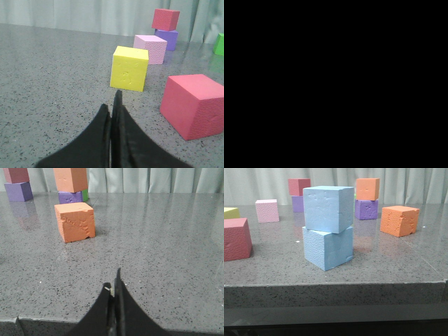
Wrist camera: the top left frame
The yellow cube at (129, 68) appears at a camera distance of 12.1 in.
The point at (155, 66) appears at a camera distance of 17.6 in.
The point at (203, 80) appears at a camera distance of 9.6 in.
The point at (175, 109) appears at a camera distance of 9.3 in.
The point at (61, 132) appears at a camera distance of 8.6 in.
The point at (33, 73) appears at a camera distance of 13.9 in.
